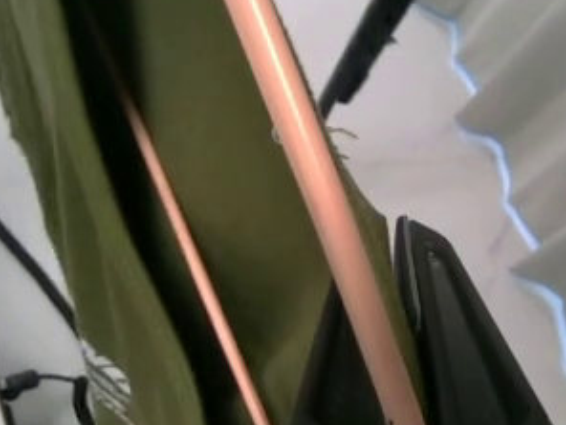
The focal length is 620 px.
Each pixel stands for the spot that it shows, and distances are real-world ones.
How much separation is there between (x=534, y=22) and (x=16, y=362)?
1246 mm

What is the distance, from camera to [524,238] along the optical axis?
1.423 meters

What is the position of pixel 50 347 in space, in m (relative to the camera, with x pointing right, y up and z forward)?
(-0.388, -0.229, 1.062)

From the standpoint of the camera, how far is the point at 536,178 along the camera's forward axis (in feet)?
4.547

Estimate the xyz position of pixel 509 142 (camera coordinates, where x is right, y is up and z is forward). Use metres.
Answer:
(0.554, 0.170, 1.479)

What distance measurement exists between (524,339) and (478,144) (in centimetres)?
49.7

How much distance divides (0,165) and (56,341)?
1.126ft

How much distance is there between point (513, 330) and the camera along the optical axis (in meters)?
1.322

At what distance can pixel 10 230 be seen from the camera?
1.123 meters

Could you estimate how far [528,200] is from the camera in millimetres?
1412

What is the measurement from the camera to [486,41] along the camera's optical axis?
151.8 centimetres

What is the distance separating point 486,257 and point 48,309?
0.917 metres

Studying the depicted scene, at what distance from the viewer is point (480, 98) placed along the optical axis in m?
1.455

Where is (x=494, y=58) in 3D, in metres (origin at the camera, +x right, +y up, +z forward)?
(0.521, 0.377, 1.504)

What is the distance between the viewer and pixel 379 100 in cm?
149.9

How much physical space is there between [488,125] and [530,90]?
0.472ft

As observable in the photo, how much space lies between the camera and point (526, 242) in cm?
141.8

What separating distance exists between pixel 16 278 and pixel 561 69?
3.766 ft
